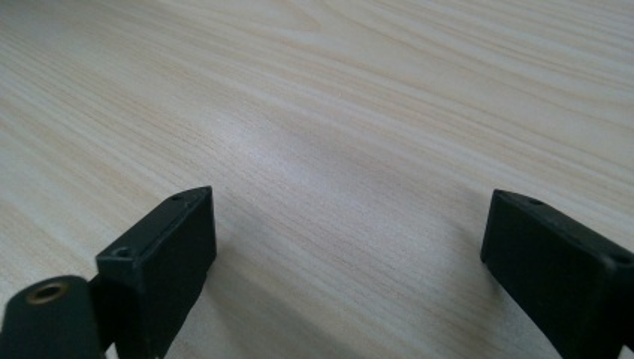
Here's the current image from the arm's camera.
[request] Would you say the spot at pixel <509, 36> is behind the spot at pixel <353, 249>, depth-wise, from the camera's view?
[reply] Yes.
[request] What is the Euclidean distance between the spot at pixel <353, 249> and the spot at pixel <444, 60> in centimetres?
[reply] 10 centimetres.
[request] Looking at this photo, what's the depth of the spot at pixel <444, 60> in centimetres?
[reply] 14 centimetres.
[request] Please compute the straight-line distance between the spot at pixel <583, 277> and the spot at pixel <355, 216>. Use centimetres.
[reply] 6 centimetres.
